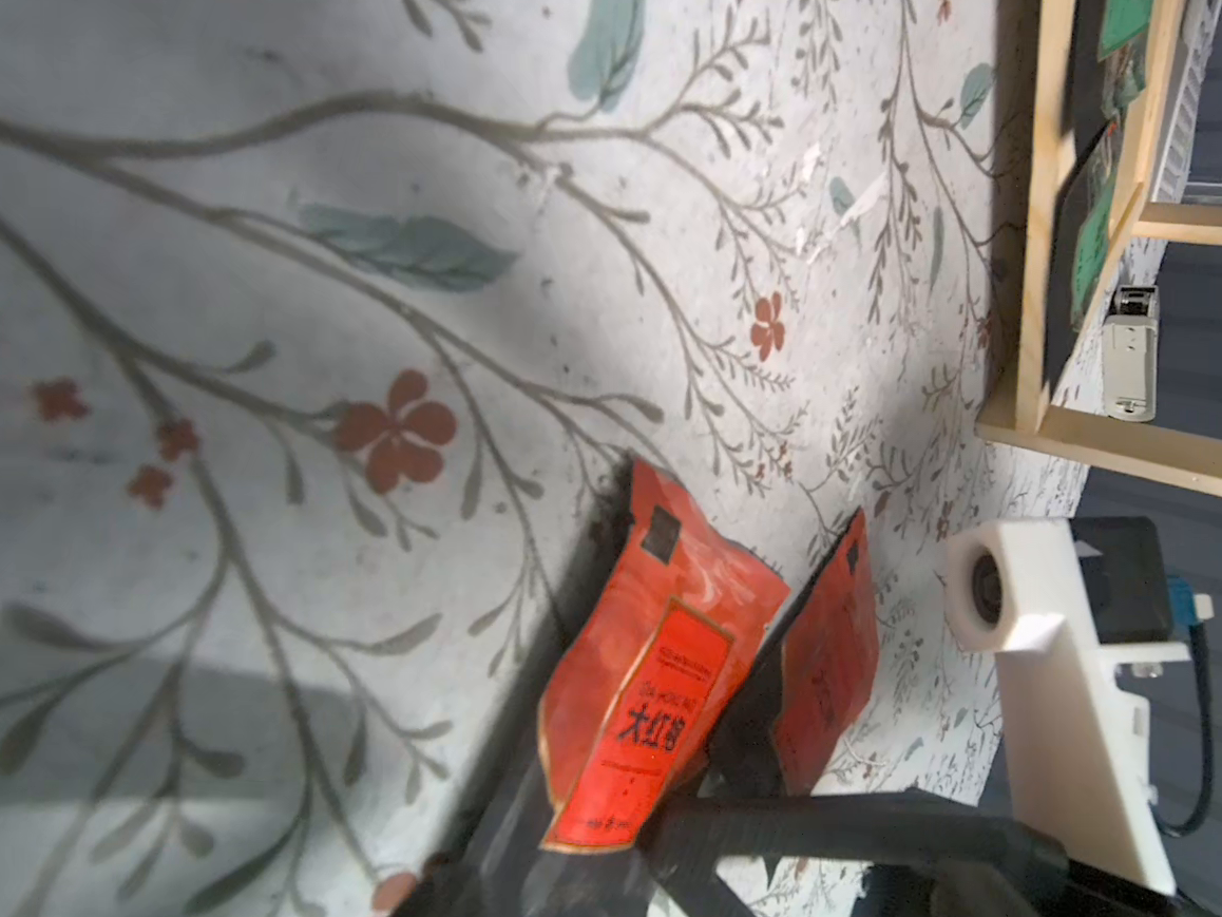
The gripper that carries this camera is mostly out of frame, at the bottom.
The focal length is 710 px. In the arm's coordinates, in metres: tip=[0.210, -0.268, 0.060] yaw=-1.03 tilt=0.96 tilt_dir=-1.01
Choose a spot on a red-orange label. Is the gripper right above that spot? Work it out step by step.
Red-orange label: at (664, 714)
Spot straight below the gripper: (479, 749)
Gap right in the picture ~ 0.037 m
Gap up in the picture ~ -0.015 m (measured in the arm's xy plane; from this camera angle, the point appears above the landing spot)
Picture right, in the arm's axes = (cos(yaw), sin(yaw)) = (cos(-1.03), sin(-1.03)) = (0.515, -0.857)
Picture up, in the arm's axes = (-sin(yaw), cos(yaw)) = (0.857, 0.515)
Move = gap right * picture right + gap up * picture up = 0.037 * (0.515, -0.857) + (-0.015) * (0.857, 0.515) = (0.006, -0.039) m
New position = tip + move = (0.210, -0.268) + (0.006, -0.039) = (0.216, -0.307) m
Distance to move = sqrt(0.006**2 + (-0.039)**2) = 0.039 m
Lined up (within 0.02 m)? 0.039 >= 0.02, so no
